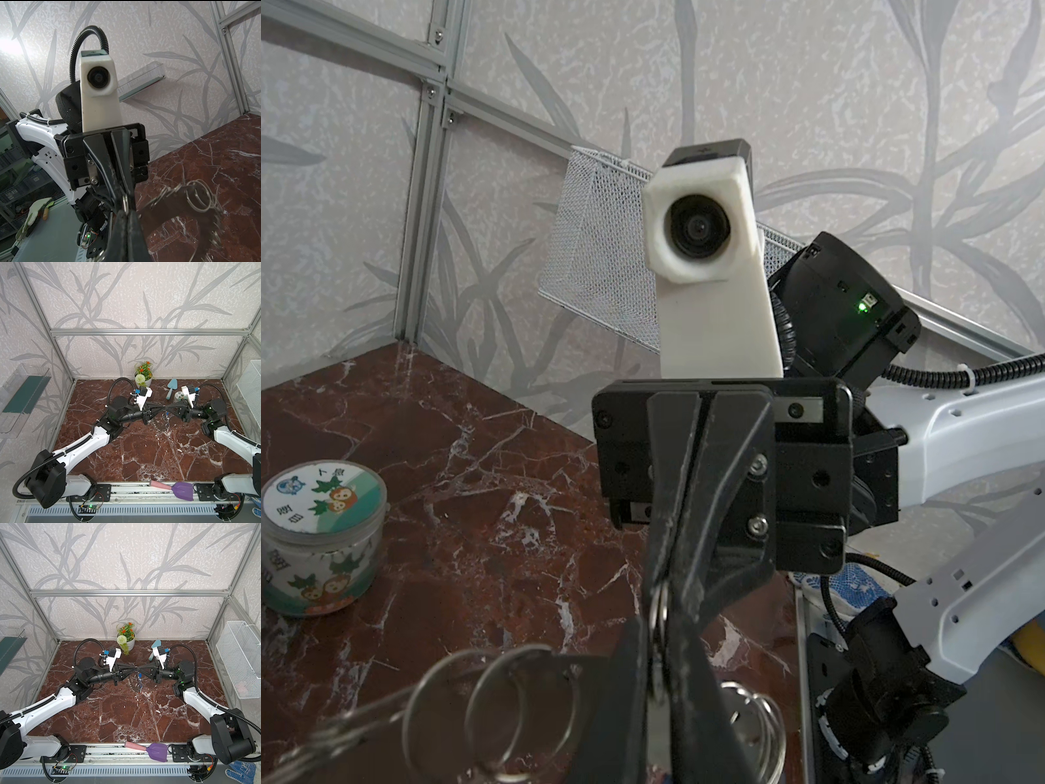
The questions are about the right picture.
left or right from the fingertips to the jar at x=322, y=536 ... Left.
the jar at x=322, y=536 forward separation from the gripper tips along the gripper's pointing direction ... 19cm.
